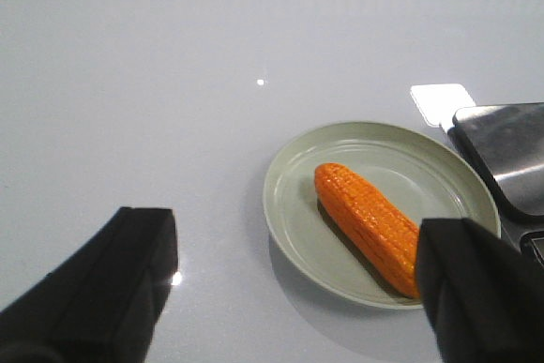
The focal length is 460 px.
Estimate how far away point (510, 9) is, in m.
0.739
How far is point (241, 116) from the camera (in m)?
0.495
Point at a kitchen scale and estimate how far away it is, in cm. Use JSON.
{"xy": [535, 153], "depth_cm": 43.2}
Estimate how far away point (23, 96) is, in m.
0.492
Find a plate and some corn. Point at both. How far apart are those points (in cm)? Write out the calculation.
Plate: at (422, 176), depth ≈ 43.8 cm
Corn: at (385, 234), depth ≈ 34.1 cm
Gap in the image plane ≈ 6.4 cm
Depth gap = 43.8 - 34.1 = 9.7 cm
Distance = sqrt(gap in the image plane^2 + depth gap^2) = sqrt(6.4^2 + 9.7^2) = 11.6 cm
